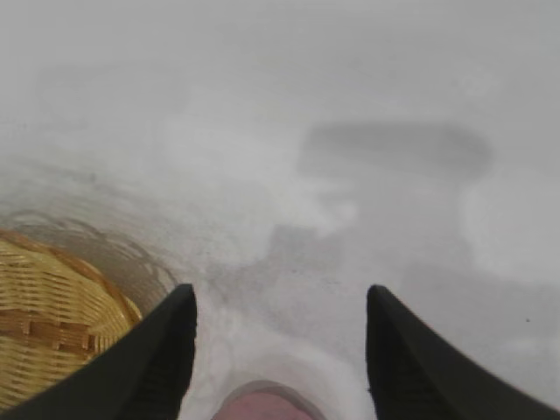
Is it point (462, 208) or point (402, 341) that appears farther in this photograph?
point (462, 208)

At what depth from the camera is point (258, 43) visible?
22.5 centimetres

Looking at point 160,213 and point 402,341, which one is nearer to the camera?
point 402,341

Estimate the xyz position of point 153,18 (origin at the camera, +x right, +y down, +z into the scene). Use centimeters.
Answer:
(-6.8, -9.6, 23.9)

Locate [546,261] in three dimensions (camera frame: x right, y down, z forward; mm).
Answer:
(112, 26, 193)

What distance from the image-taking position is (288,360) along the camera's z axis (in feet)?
0.72

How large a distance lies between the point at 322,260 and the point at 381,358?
11.0 centimetres

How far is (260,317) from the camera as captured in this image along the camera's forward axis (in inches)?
8.76

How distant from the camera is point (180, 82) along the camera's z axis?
0.23 meters

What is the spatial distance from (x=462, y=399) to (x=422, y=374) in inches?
0.40

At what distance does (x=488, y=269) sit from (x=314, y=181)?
0.09m

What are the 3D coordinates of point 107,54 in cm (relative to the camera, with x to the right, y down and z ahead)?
(-9.5, -7.9, 24.5)

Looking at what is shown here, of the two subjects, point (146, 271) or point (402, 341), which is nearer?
point (402, 341)

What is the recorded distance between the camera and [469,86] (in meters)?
0.20

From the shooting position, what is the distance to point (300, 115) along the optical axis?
21.9cm

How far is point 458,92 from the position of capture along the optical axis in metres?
0.20

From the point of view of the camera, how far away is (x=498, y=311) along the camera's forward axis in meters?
0.20

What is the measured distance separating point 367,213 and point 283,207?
4.1 cm

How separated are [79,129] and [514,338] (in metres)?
0.24

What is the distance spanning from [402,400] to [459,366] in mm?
16

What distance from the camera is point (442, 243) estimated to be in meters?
0.20
